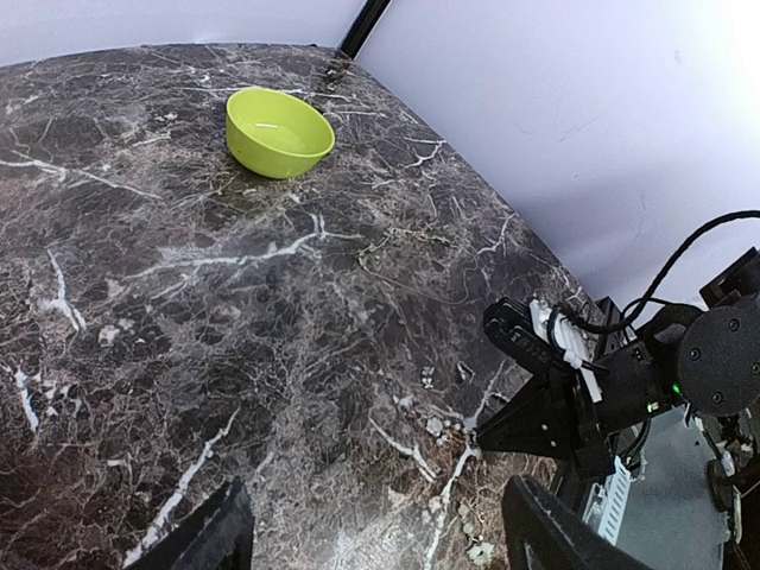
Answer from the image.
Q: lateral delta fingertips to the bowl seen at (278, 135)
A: Left: 10.3 centimetres
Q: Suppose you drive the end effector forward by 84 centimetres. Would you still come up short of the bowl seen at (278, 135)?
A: No
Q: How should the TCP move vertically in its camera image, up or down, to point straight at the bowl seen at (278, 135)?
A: Up
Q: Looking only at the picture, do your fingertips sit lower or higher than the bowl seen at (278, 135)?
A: Lower
